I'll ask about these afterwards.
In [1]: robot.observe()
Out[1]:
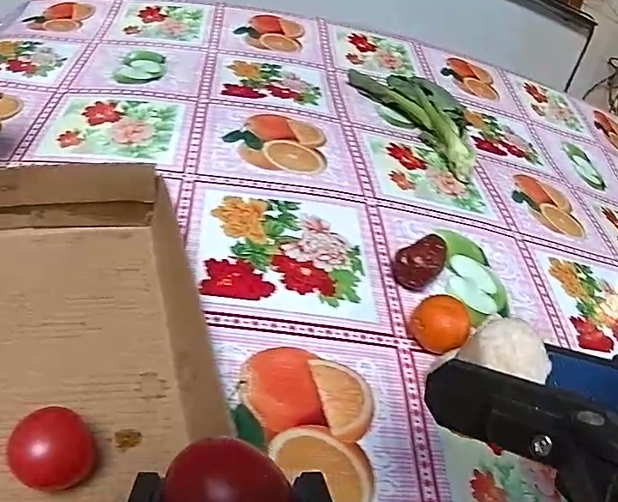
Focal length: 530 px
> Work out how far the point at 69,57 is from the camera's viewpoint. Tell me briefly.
18.1 inches, roughly.
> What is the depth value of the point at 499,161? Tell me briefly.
Its depth is about 19.4 inches.
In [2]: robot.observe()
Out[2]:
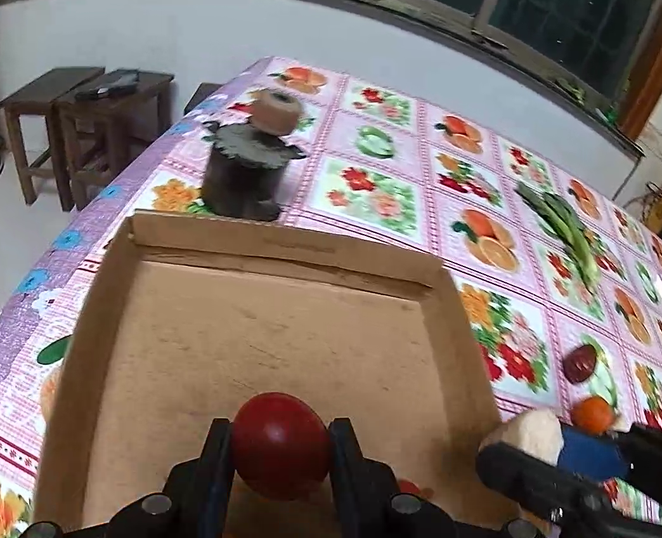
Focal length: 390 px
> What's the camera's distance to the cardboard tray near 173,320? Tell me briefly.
It's 7.9 inches away.
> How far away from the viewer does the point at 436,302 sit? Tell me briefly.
The depth is 10.2 inches.
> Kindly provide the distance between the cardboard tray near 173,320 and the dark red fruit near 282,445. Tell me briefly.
That's roughly 5.1 inches.
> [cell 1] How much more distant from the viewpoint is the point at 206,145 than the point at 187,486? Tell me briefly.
11.1 inches behind.
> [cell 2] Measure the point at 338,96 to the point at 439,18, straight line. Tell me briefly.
I get 36.8 inches.
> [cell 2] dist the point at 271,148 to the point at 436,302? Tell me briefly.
Approximately 6.1 inches.
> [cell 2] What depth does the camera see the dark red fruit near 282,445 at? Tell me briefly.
It's 3.8 inches away.
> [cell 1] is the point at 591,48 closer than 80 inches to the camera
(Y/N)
Y
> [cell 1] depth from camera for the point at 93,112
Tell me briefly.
It's about 15.2 inches away.
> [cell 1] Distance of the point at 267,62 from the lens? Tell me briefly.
Looks like 20.7 inches.
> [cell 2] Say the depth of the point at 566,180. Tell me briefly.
Close to 22.7 inches.
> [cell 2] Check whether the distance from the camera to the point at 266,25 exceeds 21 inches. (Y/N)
Y
